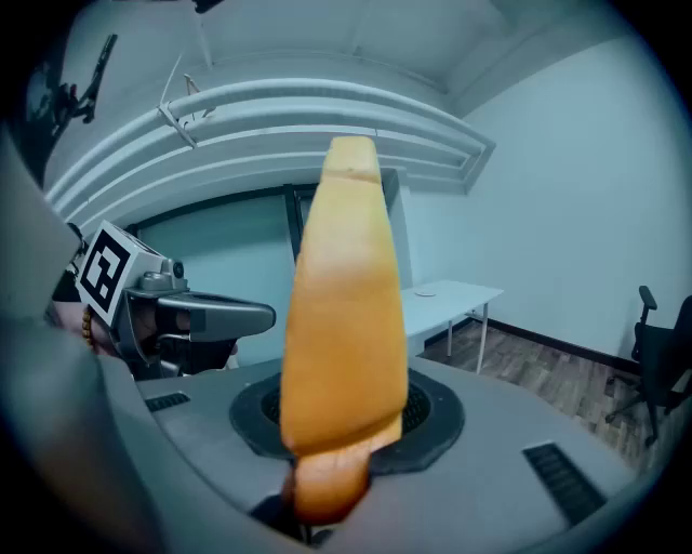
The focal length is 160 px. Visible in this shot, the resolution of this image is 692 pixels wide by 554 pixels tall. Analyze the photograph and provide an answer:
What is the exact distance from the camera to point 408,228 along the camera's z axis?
1.310m

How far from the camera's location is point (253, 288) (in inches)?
51.83

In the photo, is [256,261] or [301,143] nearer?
[301,143]

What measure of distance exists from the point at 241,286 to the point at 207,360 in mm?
1410

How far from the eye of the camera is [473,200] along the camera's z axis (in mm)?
1430

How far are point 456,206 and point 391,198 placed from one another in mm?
764

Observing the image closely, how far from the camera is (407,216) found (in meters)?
1.296

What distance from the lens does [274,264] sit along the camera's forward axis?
4.407ft

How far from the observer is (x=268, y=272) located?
4.388 feet

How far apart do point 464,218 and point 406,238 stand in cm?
85.2

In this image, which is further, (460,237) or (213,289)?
(460,237)

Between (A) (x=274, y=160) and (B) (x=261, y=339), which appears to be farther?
(B) (x=261, y=339)

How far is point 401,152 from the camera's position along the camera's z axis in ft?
4.095

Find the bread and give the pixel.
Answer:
[344, 324]

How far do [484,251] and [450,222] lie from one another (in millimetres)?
514

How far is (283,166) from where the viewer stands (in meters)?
1.014

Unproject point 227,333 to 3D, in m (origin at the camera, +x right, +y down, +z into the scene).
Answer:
(-0.095, 0.047, 0.108)

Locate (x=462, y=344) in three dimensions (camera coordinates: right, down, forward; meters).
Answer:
(1.230, 0.756, 1.463)
